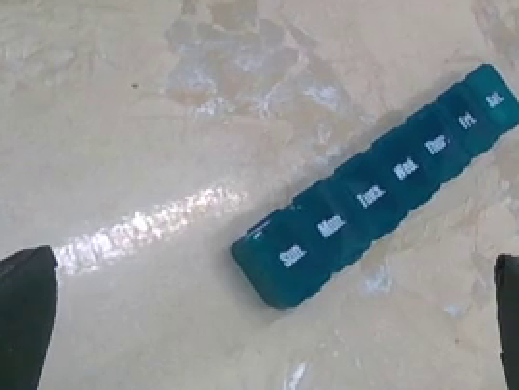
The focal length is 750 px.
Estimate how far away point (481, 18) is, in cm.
49.0
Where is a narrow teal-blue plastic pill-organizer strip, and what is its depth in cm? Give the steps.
Pixel: (332, 221)
Edge pixels: (358, 154), (402, 217)
Size in the image = √((402 - 358)² + (217 - 154)²) = 77 px
Actual size ≈ 3.8 cm
Distance = focal length · actual size / size in the image = 750 · 3.8 / 77 = 37.0 cm
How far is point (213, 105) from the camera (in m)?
0.37
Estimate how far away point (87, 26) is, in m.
0.35
